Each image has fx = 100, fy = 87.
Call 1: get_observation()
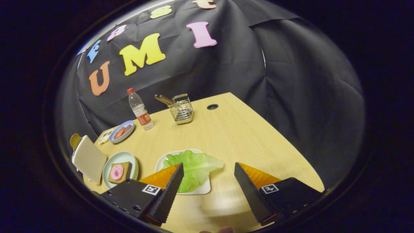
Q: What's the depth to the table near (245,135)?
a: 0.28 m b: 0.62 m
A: a
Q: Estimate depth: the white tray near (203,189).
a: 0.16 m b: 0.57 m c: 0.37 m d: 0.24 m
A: a
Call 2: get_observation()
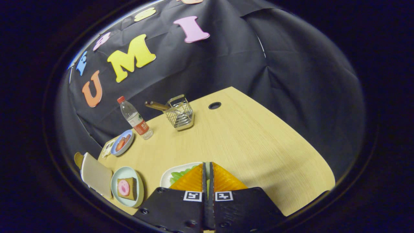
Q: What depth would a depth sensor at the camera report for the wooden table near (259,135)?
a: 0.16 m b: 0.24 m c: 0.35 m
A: b
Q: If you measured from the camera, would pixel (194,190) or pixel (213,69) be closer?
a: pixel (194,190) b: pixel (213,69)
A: a
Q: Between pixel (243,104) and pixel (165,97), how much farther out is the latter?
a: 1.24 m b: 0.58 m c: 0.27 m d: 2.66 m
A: c
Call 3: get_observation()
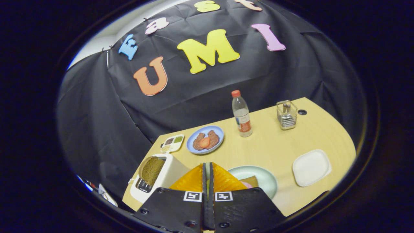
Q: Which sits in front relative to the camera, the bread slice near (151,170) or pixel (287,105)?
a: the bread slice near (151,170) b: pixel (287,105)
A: a
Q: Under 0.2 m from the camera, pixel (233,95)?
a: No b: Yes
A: a
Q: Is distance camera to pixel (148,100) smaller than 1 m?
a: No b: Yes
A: b
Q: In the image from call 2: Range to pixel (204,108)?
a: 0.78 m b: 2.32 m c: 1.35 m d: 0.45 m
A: d
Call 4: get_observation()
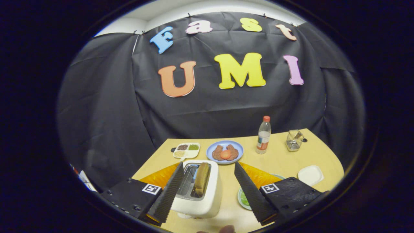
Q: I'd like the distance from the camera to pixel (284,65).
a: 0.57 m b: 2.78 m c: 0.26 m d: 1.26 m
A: a
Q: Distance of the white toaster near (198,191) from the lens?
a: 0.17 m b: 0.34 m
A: a
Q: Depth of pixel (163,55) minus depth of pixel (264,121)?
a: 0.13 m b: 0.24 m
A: b
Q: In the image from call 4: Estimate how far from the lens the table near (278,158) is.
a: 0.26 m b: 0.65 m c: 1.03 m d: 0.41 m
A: d
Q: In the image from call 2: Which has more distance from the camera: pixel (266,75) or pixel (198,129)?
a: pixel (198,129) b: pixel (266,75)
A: b
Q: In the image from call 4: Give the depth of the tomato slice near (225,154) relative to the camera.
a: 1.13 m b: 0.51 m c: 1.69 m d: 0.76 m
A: b
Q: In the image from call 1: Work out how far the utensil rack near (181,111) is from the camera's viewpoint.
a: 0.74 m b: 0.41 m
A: b
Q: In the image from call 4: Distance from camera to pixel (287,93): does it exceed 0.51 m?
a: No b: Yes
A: b
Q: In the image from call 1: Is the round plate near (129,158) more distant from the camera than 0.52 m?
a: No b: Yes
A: a
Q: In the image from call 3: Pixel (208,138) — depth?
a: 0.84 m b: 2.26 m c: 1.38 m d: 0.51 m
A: d
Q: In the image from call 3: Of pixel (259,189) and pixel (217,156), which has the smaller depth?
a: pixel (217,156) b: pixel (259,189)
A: b
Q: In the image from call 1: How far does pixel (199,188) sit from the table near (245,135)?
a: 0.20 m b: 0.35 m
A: a
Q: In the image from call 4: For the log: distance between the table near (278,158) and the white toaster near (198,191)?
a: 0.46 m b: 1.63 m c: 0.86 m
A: a
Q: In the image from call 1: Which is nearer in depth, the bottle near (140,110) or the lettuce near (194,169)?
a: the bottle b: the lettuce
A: b
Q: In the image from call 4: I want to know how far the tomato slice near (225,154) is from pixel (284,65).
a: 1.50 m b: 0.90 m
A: b
